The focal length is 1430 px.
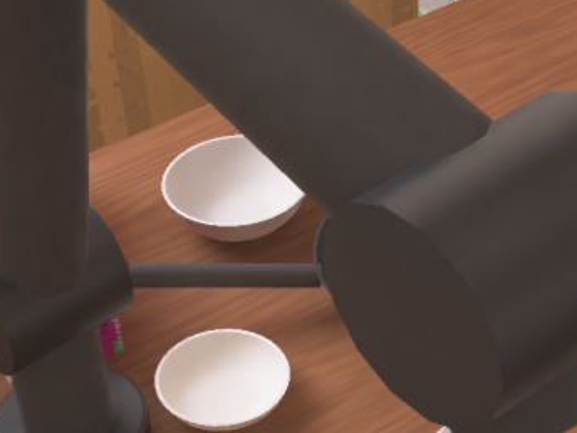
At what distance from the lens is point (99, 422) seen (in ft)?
3.792

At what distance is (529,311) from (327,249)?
0.095 m

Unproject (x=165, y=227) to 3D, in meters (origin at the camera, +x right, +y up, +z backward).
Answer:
(-0.123, -0.011, -1.428)

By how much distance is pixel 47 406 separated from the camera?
1122 millimetres

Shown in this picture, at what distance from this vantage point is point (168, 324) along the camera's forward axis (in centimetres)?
131.7

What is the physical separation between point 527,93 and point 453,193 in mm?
1043

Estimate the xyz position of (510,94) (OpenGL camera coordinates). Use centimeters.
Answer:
(23.6, 13.0, -156.8)

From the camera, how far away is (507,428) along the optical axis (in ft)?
1.978

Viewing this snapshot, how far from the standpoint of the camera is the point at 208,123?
5.132ft

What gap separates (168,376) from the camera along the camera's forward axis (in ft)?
4.064

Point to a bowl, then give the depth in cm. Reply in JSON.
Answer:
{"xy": [228, 190], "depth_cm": 145.8}

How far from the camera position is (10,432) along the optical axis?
117.4 centimetres

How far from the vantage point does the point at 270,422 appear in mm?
1216
